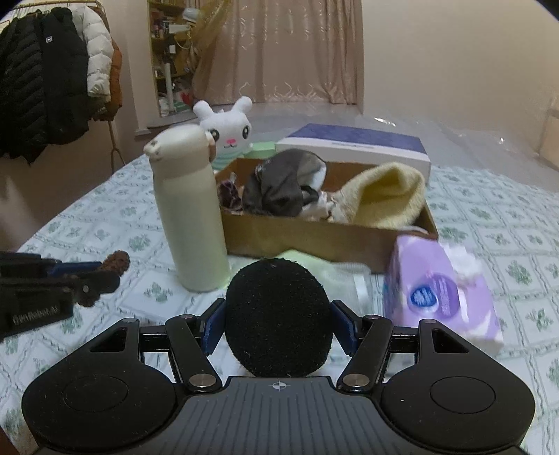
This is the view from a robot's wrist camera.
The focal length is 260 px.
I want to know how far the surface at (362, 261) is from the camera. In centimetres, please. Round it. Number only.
29
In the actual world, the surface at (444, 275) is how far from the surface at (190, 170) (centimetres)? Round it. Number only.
24
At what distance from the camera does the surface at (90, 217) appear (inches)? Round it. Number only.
18
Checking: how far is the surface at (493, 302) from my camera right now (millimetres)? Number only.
234
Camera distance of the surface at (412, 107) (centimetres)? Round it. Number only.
109
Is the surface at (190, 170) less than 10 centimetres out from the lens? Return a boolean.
false
